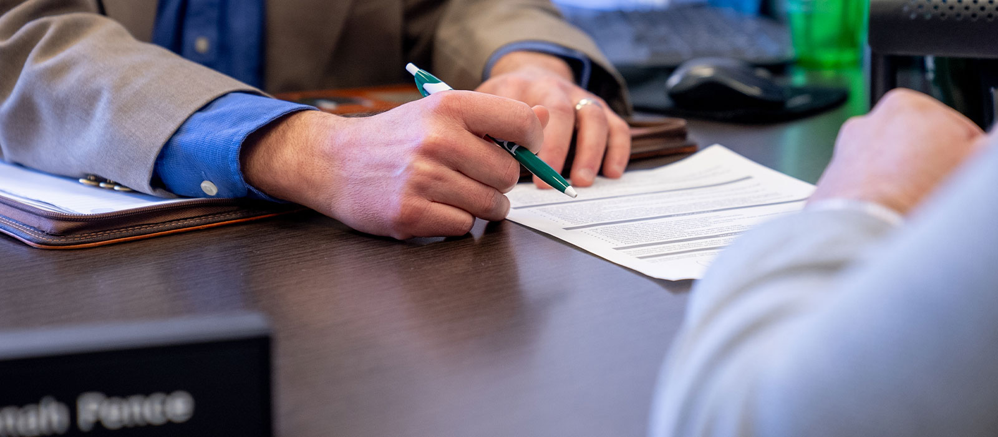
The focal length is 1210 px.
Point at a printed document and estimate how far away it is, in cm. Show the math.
Pixel: (663, 211)
Endpoints: (510, 220), (813, 190)
Apparent span = √((813 - 510)² + (220 - 190)²) = 304 px
Actual span ≈ 20.6 cm
Distance from the camera = focal length · actual span / apparent span = 1210 · 20.6 / 304 = 82.0 cm
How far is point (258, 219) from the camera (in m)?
0.82
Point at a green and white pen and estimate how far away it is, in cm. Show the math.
Pixel: (509, 147)
Endpoints: (405, 67), (575, 196)
Apparent span = √((575 - 405)² + (196 - 67)²) = 213 px
Actual span ≈ 14.0 cm
Distance from the camera = focal length · actual span / apparent span = 1210 · 14.0 / 213 = 79.5 cm
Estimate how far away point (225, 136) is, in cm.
79.6
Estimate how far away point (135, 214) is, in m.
0.77
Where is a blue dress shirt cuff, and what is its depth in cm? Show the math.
Pixel: (217, 147)
Endpoints: (169, 191), (274, 99)
Apparent span = √((274 - 169)² + (191 - 99)²) = 140 px
Actual span ≈ 9.4 cm
Distance from the camera = focal length · actual span / apparent span = 1210 · 9.4 / 140 = 81.2 cm
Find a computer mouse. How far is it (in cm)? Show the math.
Pixel: (723, 86)
Endpoints: (666, 82), (786, 91)
Apparent span = √((786 - 666)² + (91 - 82)²) = 120 px
Actual span ≈ 12.1 cm
Distance from the camera = focal length · actual span / apparent span = 1210 · 12.1 / 120 = 122.0 cm
